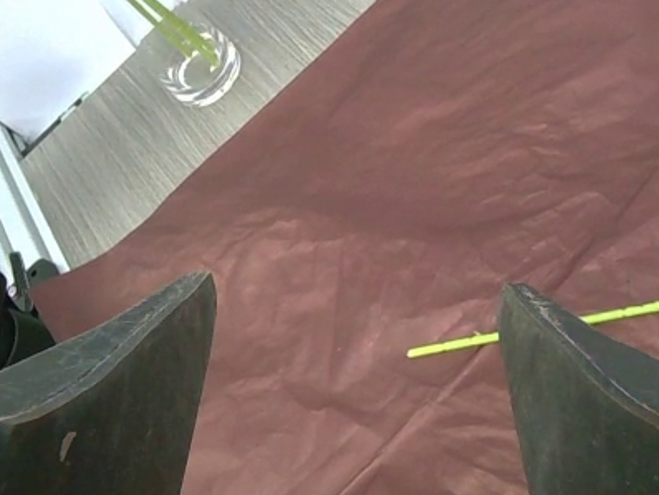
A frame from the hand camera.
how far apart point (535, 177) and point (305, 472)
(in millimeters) They're about 223 mm apart.
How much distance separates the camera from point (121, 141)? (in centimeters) It's 58 cm away.
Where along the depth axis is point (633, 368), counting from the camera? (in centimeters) Around 9 cm.
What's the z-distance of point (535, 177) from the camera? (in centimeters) The depth is 39 cm.
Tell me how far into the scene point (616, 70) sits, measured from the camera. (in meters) It's 0.39 m away.
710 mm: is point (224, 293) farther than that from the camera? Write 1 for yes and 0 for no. 0
